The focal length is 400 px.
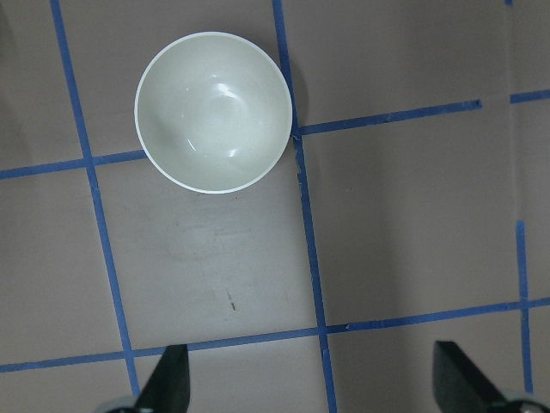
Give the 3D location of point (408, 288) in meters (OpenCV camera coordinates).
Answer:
(0.155, 0.095, 0.471)

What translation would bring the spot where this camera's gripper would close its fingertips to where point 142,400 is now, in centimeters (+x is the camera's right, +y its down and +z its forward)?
(-5.0, -0.4, -4.9)

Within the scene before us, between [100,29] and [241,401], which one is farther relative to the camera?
[241,401]

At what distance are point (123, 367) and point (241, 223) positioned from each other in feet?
0.776

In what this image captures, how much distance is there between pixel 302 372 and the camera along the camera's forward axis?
1.605ft

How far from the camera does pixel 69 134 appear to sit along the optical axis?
0.452 meters

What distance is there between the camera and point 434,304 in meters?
0.473

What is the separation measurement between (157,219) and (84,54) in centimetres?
19.9

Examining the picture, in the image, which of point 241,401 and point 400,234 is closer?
point 400,234

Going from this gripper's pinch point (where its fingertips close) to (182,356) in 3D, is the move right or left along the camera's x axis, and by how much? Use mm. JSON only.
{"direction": "left", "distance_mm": 45}

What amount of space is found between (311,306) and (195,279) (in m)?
0.142

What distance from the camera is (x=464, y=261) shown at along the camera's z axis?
46.4cm

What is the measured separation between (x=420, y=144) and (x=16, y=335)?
53.6 cm

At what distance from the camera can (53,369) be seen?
49.7 centimetres

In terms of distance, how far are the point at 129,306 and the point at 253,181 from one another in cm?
22.9

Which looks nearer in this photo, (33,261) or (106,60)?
(106,60)

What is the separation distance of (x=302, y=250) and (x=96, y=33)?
0.332 meters

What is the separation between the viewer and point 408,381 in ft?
1.601

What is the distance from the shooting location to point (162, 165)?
40.1 cm

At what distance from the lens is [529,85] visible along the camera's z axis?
0.432 metres

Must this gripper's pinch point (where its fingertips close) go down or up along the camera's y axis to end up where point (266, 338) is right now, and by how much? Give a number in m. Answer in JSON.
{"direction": "down", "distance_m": 0.101}

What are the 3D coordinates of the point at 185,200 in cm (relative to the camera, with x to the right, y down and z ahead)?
(-10.7, -0.8, 46.2)

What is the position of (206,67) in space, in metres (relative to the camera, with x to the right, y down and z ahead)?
(-0.076, -0.151, 0.428)

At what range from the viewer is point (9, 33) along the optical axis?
437mm

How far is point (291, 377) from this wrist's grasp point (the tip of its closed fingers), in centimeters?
36.3
